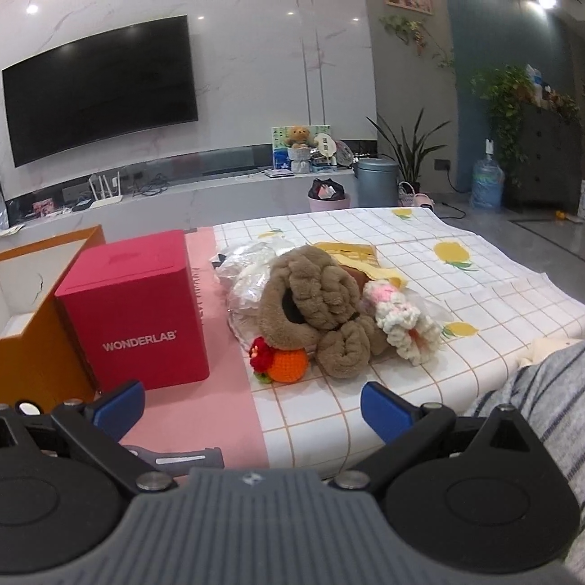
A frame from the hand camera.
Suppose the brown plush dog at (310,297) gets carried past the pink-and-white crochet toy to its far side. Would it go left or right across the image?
right
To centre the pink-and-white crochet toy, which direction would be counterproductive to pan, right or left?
left
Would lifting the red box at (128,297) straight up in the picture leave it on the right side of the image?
no
